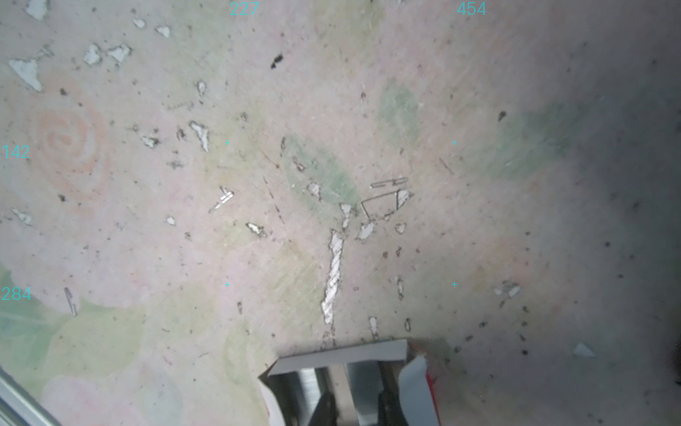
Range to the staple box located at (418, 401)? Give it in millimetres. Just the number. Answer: 90
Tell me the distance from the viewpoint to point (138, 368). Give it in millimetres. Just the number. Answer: 127
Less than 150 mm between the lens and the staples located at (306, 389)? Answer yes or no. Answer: yes
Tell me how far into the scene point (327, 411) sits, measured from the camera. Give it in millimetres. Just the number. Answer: 80
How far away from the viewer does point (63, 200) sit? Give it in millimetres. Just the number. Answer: 127
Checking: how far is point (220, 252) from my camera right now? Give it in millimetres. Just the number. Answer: 115
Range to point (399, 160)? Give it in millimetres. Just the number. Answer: 99
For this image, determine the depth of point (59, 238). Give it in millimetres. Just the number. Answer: 129
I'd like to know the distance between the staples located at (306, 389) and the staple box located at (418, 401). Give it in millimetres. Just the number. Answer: 40
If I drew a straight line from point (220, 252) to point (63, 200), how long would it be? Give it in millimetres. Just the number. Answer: 72
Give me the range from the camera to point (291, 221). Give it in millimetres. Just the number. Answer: 108
